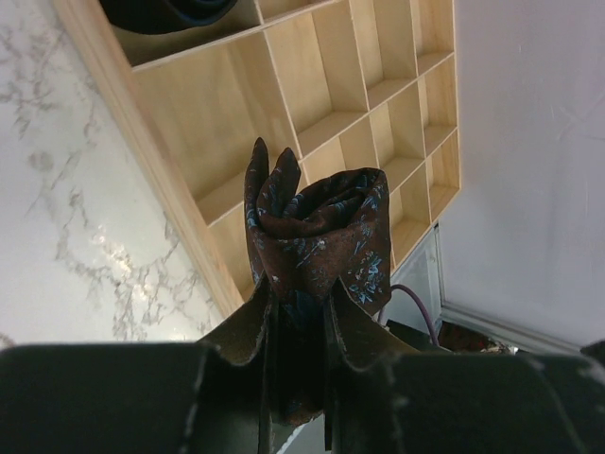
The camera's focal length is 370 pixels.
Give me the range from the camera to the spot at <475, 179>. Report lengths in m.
0.599 metres
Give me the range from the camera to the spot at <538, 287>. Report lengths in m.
0.631 metres
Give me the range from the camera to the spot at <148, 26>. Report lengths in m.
0.226 metres
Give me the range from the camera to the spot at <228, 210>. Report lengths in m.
0.284 metres
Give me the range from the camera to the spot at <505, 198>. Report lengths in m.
0.584 metres
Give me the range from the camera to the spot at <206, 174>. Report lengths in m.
0.311 metres
